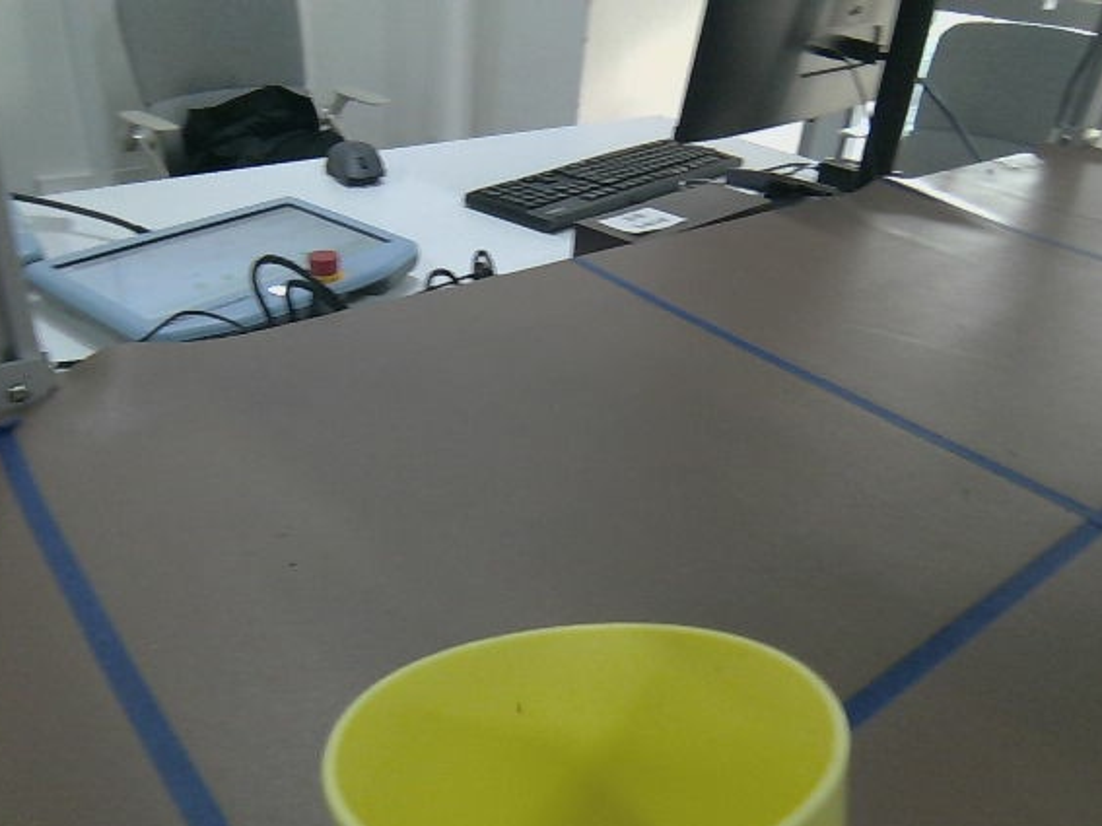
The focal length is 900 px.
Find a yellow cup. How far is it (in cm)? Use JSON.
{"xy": [640, 776], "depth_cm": 16.1}
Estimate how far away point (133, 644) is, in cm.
32.9
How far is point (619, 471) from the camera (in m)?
0.443
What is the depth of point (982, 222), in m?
0.812
